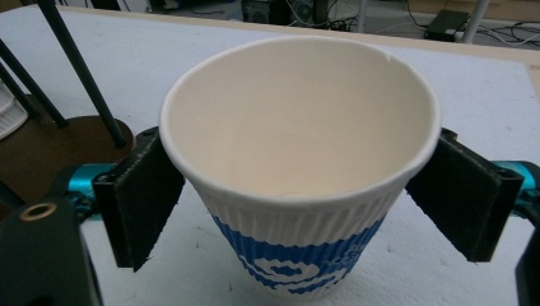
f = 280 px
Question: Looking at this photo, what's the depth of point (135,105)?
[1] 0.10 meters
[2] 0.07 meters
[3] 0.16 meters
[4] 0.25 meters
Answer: 4

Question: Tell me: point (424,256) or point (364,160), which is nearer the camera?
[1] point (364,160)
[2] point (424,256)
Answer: 1

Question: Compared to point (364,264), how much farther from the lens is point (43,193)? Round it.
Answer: 0.03 meters

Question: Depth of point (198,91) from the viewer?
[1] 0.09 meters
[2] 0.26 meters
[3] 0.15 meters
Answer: 1

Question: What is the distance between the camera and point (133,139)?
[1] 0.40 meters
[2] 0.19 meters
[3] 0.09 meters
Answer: 2

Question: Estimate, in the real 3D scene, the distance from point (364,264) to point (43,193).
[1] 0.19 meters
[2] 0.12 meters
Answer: 1

